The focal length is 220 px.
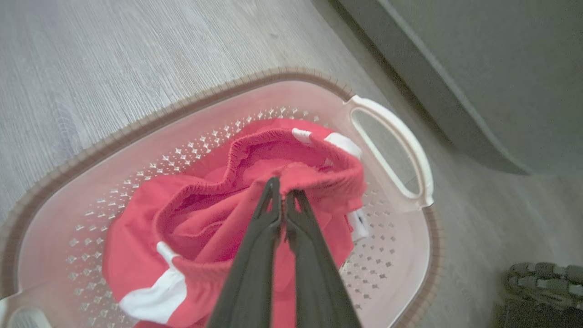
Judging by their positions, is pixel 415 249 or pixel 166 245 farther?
pixel 415 249

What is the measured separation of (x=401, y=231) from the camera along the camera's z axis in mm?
220

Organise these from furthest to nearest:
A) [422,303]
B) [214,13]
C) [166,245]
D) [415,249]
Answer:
[214,13] > [415,249] > [422,303] > [166,245]

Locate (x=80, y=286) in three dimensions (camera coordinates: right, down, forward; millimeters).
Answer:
(-172, 108, 173)

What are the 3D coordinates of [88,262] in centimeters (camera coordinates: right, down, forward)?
(-17.6, 9.4, 18.7)

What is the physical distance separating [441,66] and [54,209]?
1.379 feet

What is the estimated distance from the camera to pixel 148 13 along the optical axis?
0.382 meters

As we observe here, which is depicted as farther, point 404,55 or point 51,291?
point 404,55

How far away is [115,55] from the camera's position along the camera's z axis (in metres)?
0.350

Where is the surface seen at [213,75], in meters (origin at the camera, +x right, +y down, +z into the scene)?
(-0.128, -0.137, 0.376)

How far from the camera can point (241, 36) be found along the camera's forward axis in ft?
1.342

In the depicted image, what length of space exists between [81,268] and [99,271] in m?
0.019

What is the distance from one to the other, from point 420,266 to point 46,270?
29.4 cm

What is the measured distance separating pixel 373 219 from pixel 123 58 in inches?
17.48

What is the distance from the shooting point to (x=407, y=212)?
0.213 metres

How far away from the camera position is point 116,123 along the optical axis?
0.322 meters

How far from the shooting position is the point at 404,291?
18.4 cm

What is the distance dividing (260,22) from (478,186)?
540mm

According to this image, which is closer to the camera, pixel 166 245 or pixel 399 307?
pixel 166 245

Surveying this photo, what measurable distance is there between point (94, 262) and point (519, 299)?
1.854 feet

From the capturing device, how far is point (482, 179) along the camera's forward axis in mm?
438

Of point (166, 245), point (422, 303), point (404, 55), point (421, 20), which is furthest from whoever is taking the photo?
point (404, 55)

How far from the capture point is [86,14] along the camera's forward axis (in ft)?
1.175
